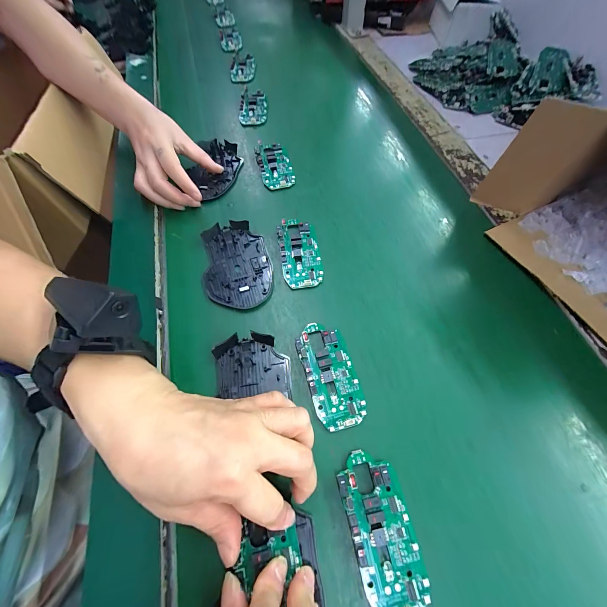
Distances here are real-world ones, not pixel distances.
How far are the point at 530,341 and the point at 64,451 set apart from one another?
484 mm

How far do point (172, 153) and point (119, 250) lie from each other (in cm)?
12.7

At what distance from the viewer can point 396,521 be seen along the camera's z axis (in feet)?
0.665

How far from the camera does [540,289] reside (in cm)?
28.9

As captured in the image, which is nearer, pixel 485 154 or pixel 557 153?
pixel 557 153

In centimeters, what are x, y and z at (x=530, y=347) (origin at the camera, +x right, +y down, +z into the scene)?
(21.9, 4.2, 26.5)

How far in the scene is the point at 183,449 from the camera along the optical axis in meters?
0.157

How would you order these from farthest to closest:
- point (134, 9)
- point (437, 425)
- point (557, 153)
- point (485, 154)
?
point (134, 9) > point (485, 154) > point (557, 153) > point (437, 425)

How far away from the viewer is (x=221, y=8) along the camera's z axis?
0.495 m

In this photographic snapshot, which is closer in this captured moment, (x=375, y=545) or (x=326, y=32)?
(x=375, y=545)

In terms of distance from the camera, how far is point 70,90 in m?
0.337

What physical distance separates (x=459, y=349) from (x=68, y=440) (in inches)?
16.38

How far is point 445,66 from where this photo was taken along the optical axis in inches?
18.31

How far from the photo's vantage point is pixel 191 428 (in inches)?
6.52

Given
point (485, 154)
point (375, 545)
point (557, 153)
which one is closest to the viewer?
point (375, 545)

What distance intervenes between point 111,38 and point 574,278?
0.804 metres

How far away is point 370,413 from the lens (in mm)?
241

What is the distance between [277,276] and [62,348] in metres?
0.192

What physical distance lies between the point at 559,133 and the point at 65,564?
595mm

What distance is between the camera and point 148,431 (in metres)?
0.160

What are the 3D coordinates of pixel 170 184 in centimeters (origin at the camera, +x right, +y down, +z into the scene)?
(-15.6, -14.0, 32.2)

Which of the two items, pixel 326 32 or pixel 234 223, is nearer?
pixel 234 223

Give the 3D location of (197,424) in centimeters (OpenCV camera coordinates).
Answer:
(-6.5, 7.4, 16.8)
